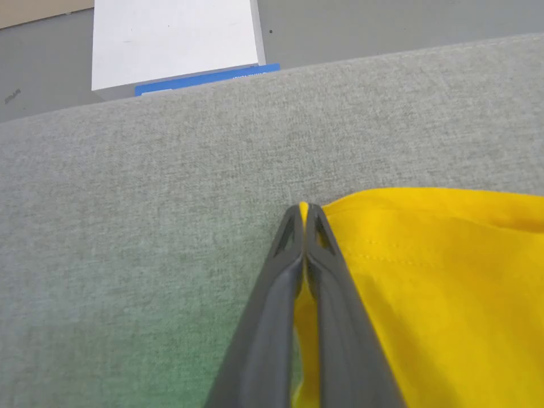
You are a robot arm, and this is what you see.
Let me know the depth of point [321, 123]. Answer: 108 mm.
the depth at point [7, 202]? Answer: 122 mm.
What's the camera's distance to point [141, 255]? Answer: 103 mm.
